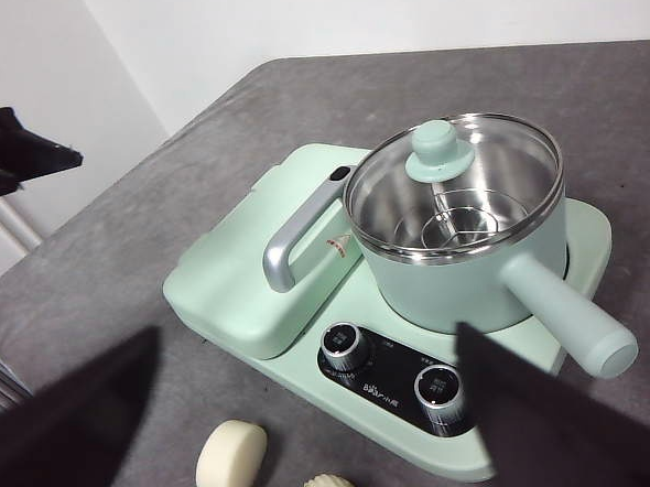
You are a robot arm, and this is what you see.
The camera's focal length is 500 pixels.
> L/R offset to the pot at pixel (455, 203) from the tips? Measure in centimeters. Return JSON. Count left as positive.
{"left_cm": -11.7}
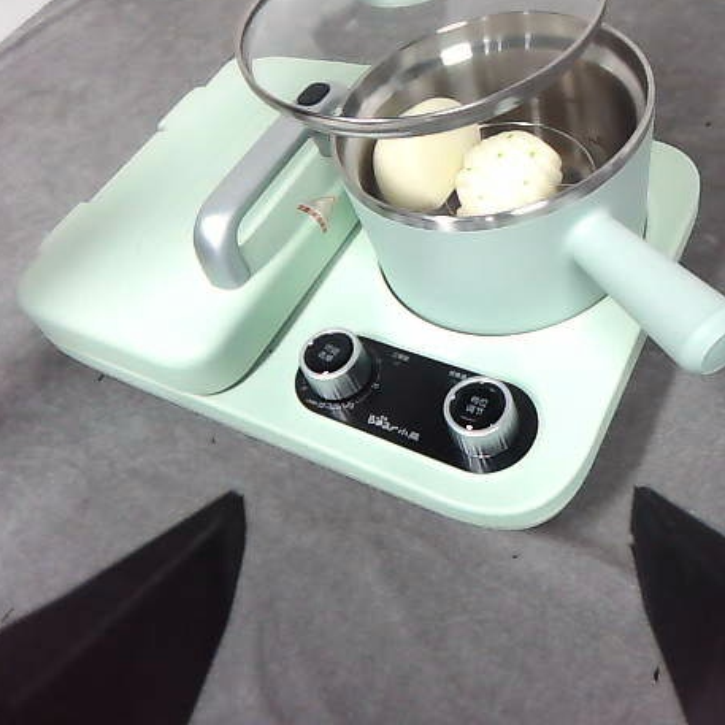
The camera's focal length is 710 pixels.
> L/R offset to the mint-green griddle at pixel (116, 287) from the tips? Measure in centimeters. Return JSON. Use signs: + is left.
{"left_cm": 18.0}
